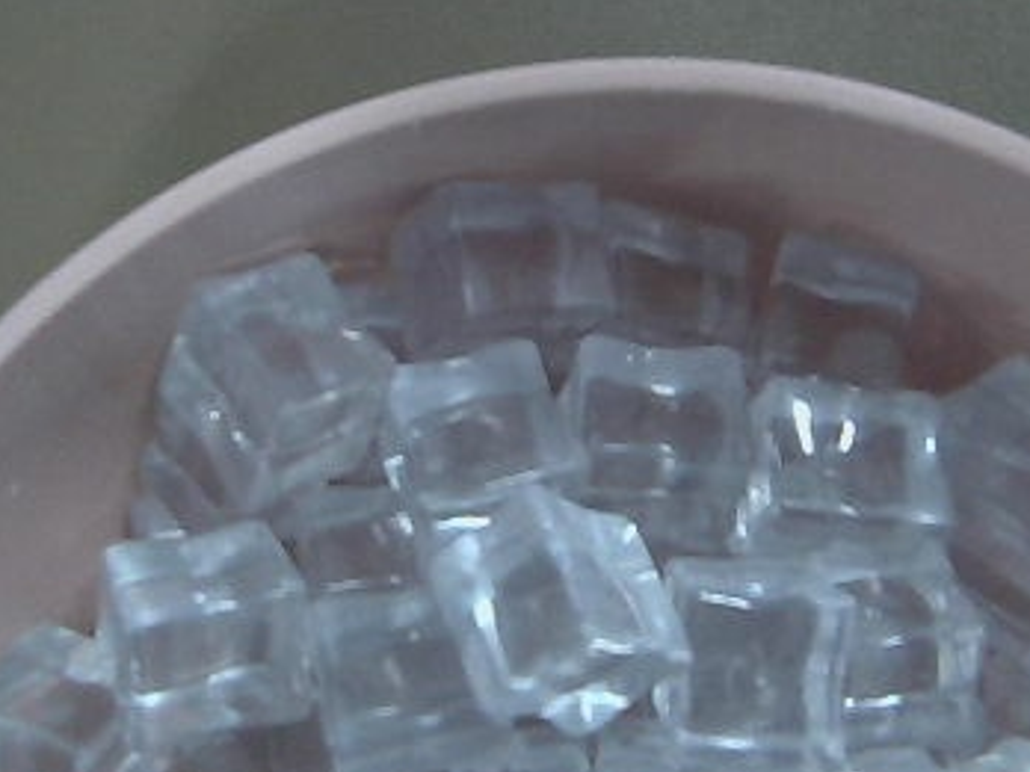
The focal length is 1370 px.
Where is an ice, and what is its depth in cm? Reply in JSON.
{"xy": [551, 593], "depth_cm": 17.8}
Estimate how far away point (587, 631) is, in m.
0.179
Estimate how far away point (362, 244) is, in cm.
18.4
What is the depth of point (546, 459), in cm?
18.1
